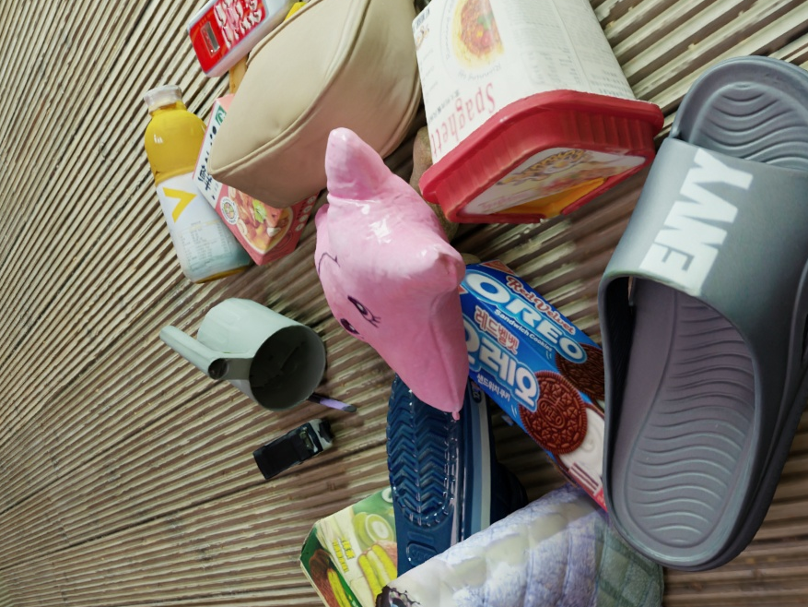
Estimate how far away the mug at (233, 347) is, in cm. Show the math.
Opposite edges: (167, 326), (303, 401)
Physical size ≈ 14.5 cm
Size in pixels = √((303 − 167)² + (401 − 326)²) = 155 px
Focal length ≈ 850 px
Depth = focal length × physical size / size in pixels = 850 × 14.5 / 155 = 79.5 cm
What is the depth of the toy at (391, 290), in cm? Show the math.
Opposite edges: (336, 129), (457, 418)
Physical size ≈ 19.2 cm
Size in pixels = √((457 − 336)² + (418 − 129)²) = 313 px
Depth = focal length × physical size / size in pixels = 850 × 19.2 / 313 = 52.1 cm
